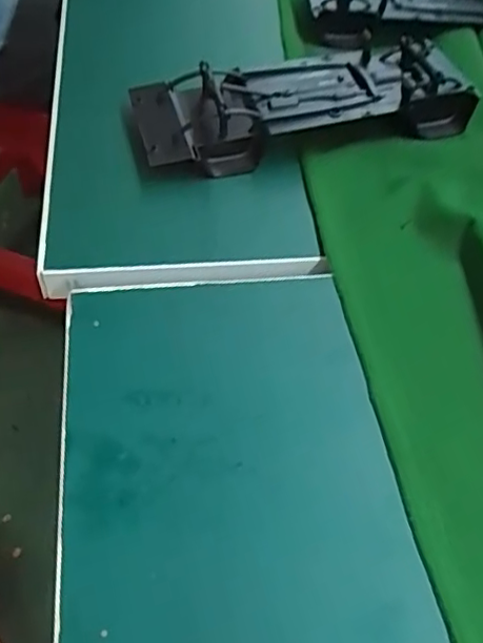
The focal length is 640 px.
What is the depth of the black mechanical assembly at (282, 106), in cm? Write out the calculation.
Edge pixels: (138, 132), (465, 77)
Real size ≈ 19.1 cm
Size in the image = √((465 − 138)² + (132 − 77)²) = 332 px
Distance = focal length × real size / size in the image = 640 × 19.1 / 332 = 36.8 cm
